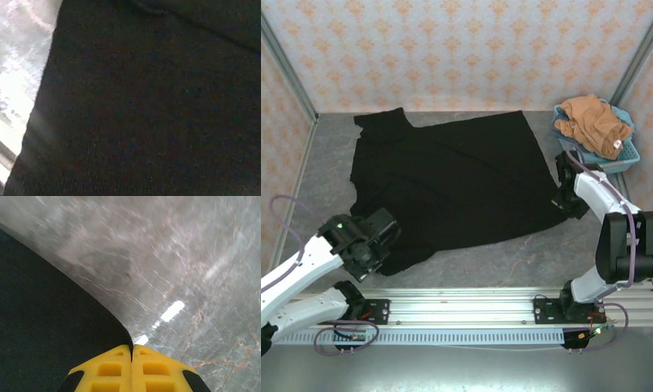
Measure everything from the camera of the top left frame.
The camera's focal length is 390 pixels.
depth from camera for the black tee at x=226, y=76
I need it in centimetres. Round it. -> 20
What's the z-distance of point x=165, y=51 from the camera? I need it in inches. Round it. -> 8
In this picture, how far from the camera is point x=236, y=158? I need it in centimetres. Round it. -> 19
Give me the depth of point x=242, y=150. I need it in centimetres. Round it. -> 19
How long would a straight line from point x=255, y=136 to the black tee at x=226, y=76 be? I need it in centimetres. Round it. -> 3
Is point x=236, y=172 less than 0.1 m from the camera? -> no
